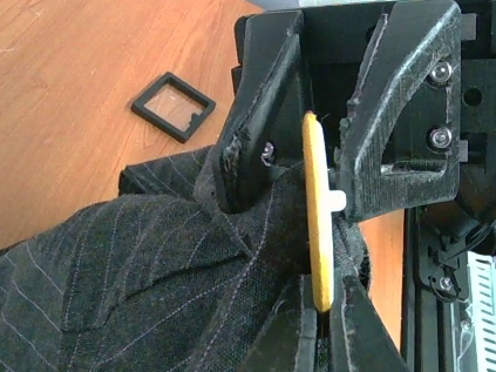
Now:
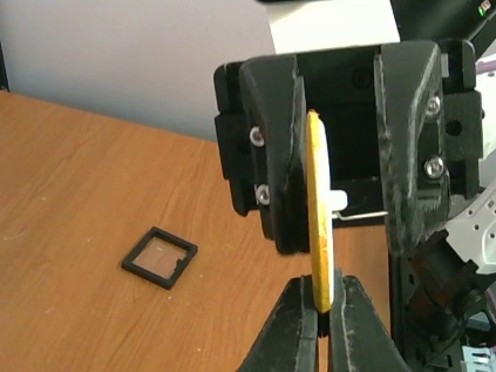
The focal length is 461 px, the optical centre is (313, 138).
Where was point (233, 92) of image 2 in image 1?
moved
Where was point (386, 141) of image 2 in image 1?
moved
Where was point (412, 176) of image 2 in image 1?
moved
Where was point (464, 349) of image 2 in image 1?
[470, 254]
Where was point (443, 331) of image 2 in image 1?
[456, 234]
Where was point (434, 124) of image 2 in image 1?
moved
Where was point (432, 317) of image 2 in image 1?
[453, 218]
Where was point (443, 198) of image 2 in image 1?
moved
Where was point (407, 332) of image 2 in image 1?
[421, 229]
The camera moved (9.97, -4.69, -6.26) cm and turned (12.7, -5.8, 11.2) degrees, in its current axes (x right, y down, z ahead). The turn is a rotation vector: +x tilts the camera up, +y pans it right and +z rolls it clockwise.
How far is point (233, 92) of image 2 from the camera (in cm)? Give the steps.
Match in image 1: it moved, so can't triangulate
Depth by eye ≈ 18.3 cm
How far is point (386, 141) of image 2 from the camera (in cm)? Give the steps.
Match in image 1: it moved, so can't triangulate
Depth by eye ≈ 10.9 cm
